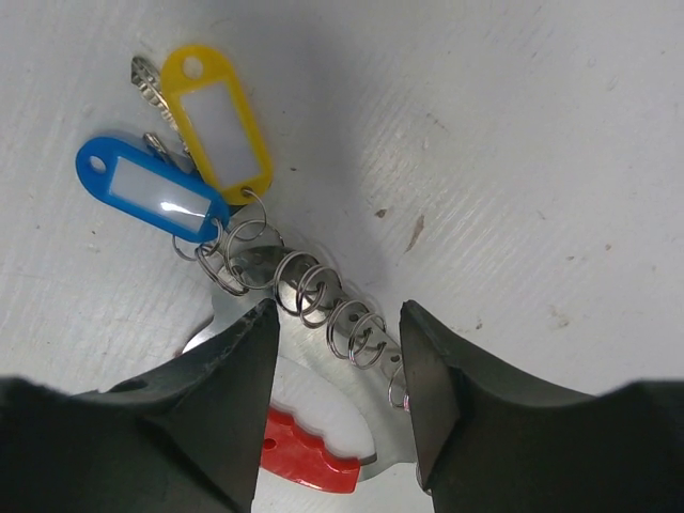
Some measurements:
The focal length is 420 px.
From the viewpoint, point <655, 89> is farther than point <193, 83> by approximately 2.3 centimetres.
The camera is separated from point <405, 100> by 13.5 centimetres.
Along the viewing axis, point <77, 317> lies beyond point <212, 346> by 5.5 centimetres.
